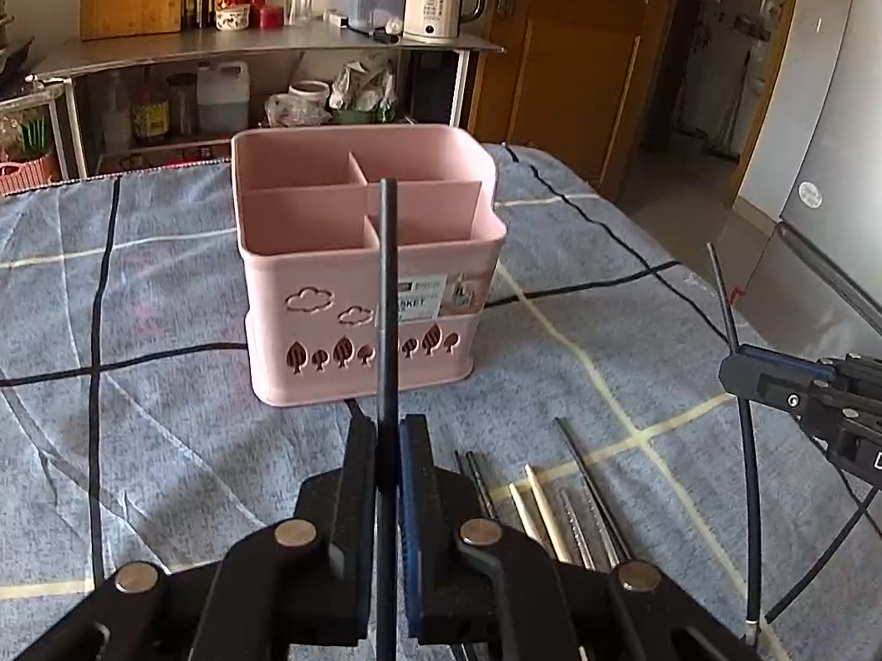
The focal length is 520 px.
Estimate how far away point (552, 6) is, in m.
1.324
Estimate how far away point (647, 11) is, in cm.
143.1
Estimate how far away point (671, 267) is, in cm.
46.4
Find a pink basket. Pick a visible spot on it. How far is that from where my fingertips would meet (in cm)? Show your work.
Where the fingertips would meet: at (382, 432), depth ≈ 13.1 cm
Pink basket: at (296, 291), depth ≈ 26.1 cm
Forward = object depth - fingertip depth = 26.1 - 13.1 = 13.0 cm
Right of the fingertips ≈ -4.4 cm
Down from the fingertips ≈ -3.8 cm
Distance = √(forward² + right² + down²) = √(13.0² + (-4.4)² + (-3.8)²) = 14.2 cm
